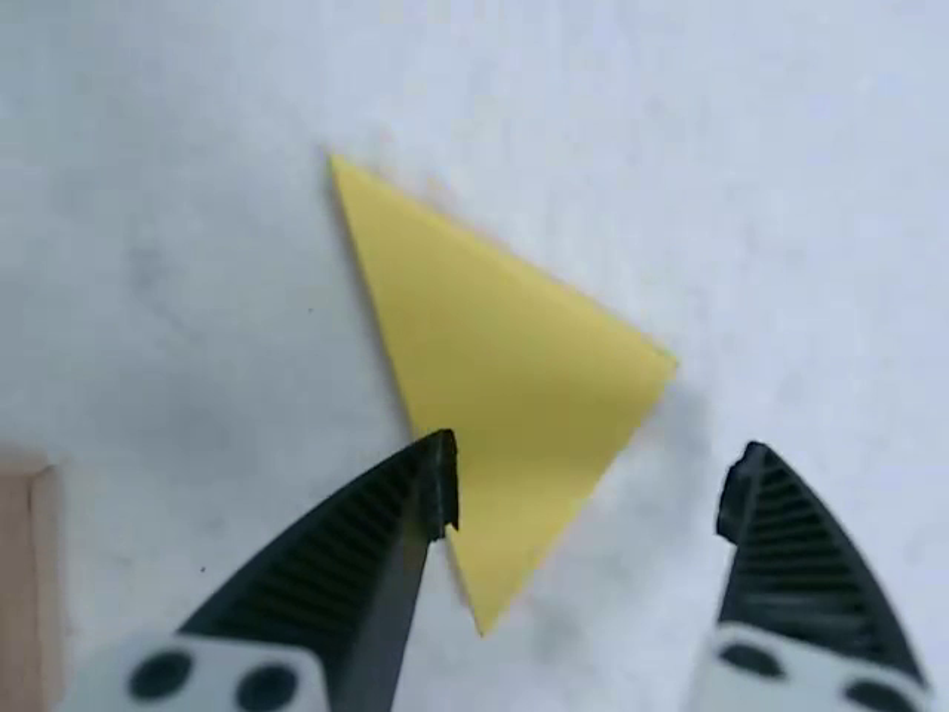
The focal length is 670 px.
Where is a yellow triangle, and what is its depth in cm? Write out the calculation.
Position in the image: (509, 359)
Edge pixels: (402, 397), (624, 323)
Apparent size = √((624 − 402)² + (397 − 323)²) = 234 px
Real size ≈ 4.4 cm
Depth = focal length × real size ÷ apparent size = 670 × 4.4 ÷ 234 = 12.6 cm
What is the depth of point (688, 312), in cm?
12.7
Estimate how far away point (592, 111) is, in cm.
11.9
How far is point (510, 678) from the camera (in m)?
0.149
